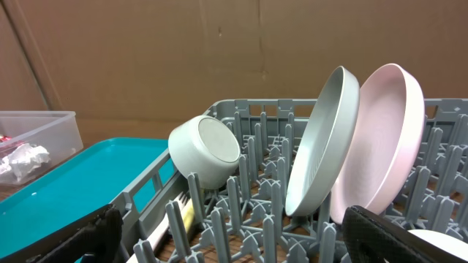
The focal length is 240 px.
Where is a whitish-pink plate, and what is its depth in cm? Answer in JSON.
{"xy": [385, 142], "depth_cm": 25.6}
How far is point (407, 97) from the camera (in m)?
0.192
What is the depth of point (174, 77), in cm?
68.1
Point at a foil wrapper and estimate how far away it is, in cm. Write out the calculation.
Location: (26, 158)
Endpoints: (13, 150), (29, 174)
Size in pixels = √((29 - 13)² + (174 - 150)²) = 29 px
True size ≈ 5.9 cm
Distance from the camera = focal length × true size / size in pixels = 240 × 5.9 / 29 = 48.8 cm
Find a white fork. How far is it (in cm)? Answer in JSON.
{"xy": [155, 237], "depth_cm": 28.7}
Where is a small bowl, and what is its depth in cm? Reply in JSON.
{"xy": [203, 145], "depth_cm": 32.1}
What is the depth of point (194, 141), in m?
0.322
